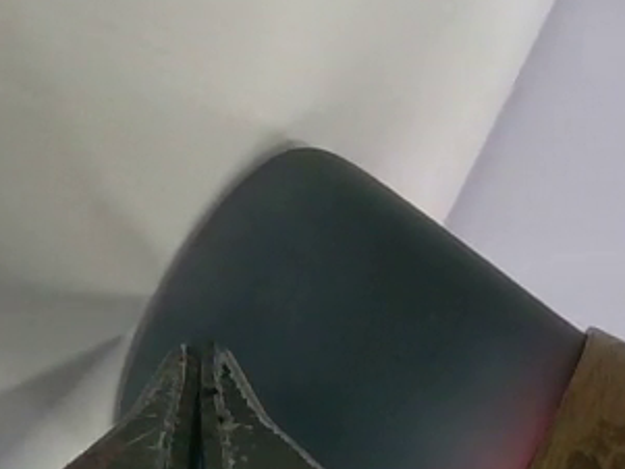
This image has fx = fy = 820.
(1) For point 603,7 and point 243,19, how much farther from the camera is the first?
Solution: Close to 34.8 cm.
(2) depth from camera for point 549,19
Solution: Around 49.2 cm.
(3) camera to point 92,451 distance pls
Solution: About 9.3 cm from the camera.
